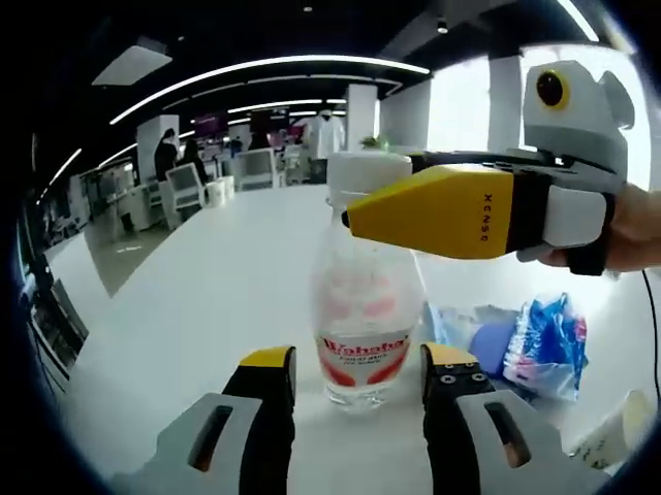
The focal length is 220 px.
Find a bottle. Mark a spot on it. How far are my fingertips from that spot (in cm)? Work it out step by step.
Where the fingertips would meet: at (347, 339), depth ~ 12.4 cm
Bottle: at (368, 293), depth ~ 8.1 cm
Ahead = object depth - fingertip depth = 8.1 - 12.4 = -4.3 cm
Right of the fingertips ~ 0.9 cm
Down from the fingertips ~ -3.6 cm
Total distance = sqrt(ahead**2 + right**2 + down**2) = sqrt((-4.3)**2 + 0.9**2 + (-3.6)**2) = 5.7 cm
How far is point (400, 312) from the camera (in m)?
0.087
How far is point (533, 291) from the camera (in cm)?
27.4
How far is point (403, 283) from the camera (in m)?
0.085
